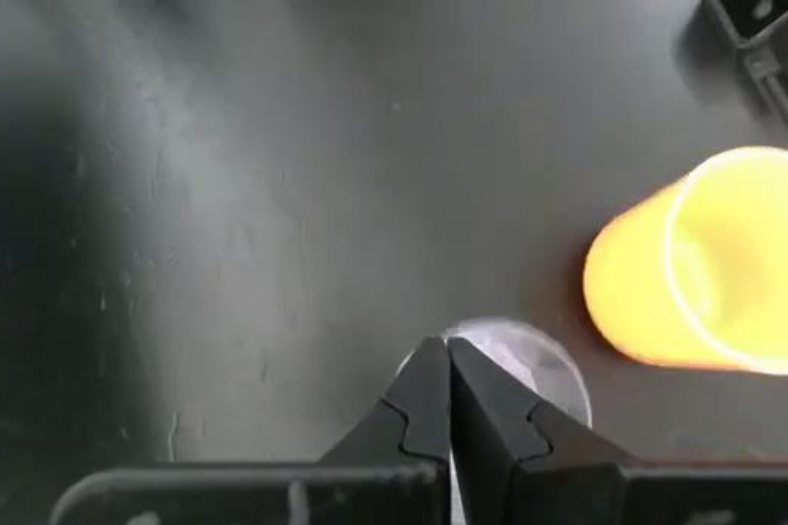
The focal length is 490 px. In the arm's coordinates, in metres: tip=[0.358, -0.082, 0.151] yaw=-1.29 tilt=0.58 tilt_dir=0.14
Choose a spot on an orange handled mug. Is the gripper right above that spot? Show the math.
Orange handled mug: at (734, 267)
Spot straight below the gripper: (395, 379)
Error right in the image: about 0.172 m
Error up in the image: about 0.055 m
Image right, in the arm's axes = (cos(yaw), sin(yaw)) = (cos(-1.29), sin(-1.29)) = (0.277, -0.961)
Image up, in the arm's axes = (-sin(yaw), cos(yaw)) = (0.961, 0.277)
Move = error right * image right + error up * image up = 0.172 * (0.277, -0.961) + 0.055 * (0.961, 0.277) = (0.100, -0.150) m
New position = tip + move = (0.358, -0.082) + (0.100, -0.150) = (0.458, -0.232) m
Distance to move = sqrt(0.100^2 + (-0.150)^2) = 0.180 m
Lined up (within 0.02 m)? 0.180 >= 0.02, so no
